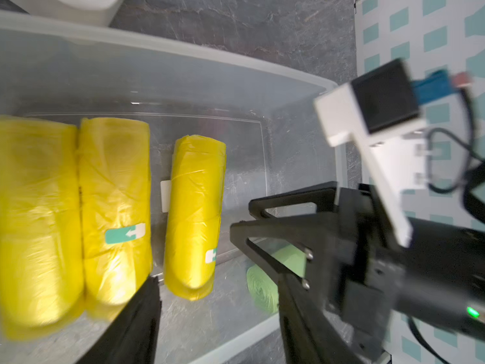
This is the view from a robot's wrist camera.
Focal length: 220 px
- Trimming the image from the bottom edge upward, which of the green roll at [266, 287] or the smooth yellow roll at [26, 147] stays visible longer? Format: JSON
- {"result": "the smooth yellow roll"}
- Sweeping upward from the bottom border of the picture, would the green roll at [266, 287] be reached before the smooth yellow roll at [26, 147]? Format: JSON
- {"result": "yes"}
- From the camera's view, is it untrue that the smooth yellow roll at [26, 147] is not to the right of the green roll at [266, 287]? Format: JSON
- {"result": "no"}
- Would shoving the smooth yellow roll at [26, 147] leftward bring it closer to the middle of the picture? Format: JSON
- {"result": "no"}
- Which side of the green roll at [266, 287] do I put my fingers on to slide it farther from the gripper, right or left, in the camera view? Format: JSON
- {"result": "left"}
